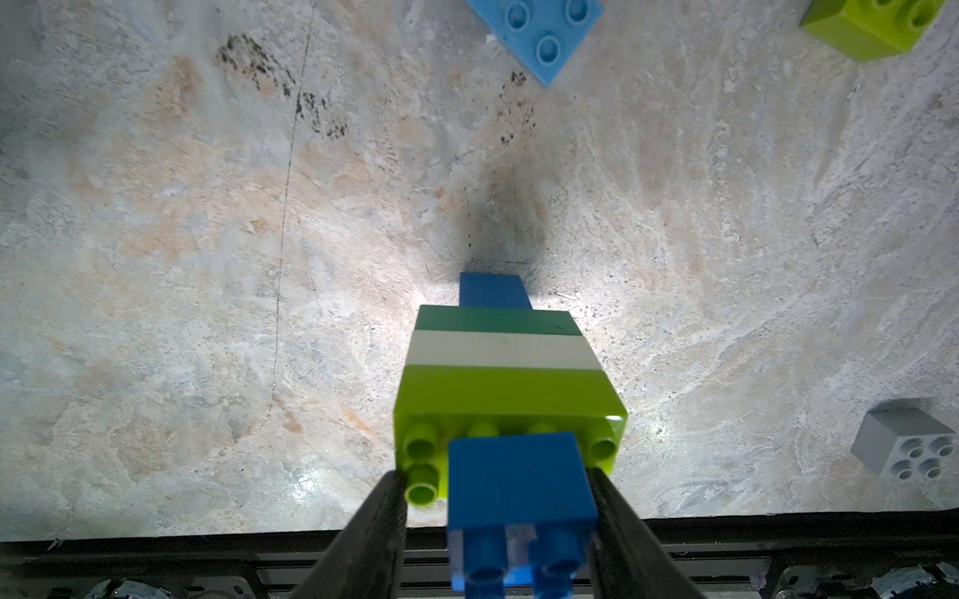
**Question:** Estimate how much forward motion is left before the fingertips come level with the green block at (505, 386).
**Answer:** Approximately 0.5 inches.

**Question:** Aligning with the green block at (505, 386). Lateral correction? Vertical correction?
**Answer:** Jog 0.2 inches to the right and 0.9 inches up.

